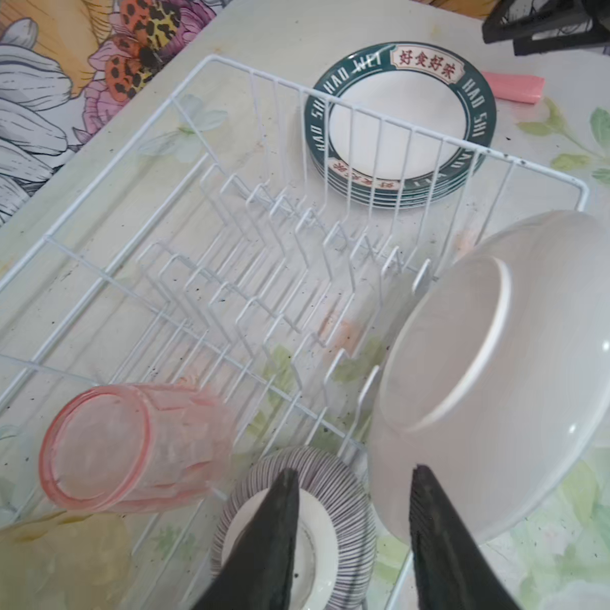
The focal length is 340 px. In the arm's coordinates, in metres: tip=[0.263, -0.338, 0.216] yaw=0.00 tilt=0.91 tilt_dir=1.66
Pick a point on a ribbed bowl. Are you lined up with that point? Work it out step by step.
Ribbed bowl: at (328, 467)
Spot straight below the gripper: (374, 479)
Gap right in the image ≈ -0.033 m
Gap up in the image ≈ 0.006 m
Image right, in the arm's axes = (cos(yaw), sin(yaw)) = (cos(0.00), sin(0.00)) = (1.000, 0.000)
Image up, in the arm's axes = (-sin(yaw), cos(yaw)) = (0.000, 1.000)
Move = gap right · image right + gap up · image up = -0.033 · (1.000, 0.000) + 0.006 · (0.000, 1.000) = (-0.033, 0.006) m
New position = tip + move = (0.263, -0.338) + (-0.033, 0.006) = (0.230, -0.332) m
Distance to move = √((-0.033)² + 0.006²) = 0.034 m
Lined up (within 0.02 m)? 0.034 ≥ 0.02, so no
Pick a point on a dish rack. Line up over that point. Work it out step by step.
Dish rack: at (218, 253)
Spot straight below the gripper: (374, 479)
Gap right in the image ≈ -0.164 m
Gap up in the image ≈ 0.200 m
Image right, in the arm's axes = (cos(yaw), sin(yaw)) = (cos(0.00), sin(0.00)) = (1.000, 0.000)
Image up, in the arm's axes = (-sin(yaw), cos(yaw)) = (0.000, 1.000)
Move = gap right · image right + gap up · image up = -0.164 · (1.000, 0.000) + 0.200 · (0.000, 1.000) = (-0.164, 0.200) m
New position = tip + move = (0.263, -0.338) + (-0.164, 0.200) = (0.099, -0.138) m
Distance to move = √((-0.164)² + 0.200²) = 0.259 m
Lined up before the move (within 0.02 m)? 0.259 ≥ 0.02, so no
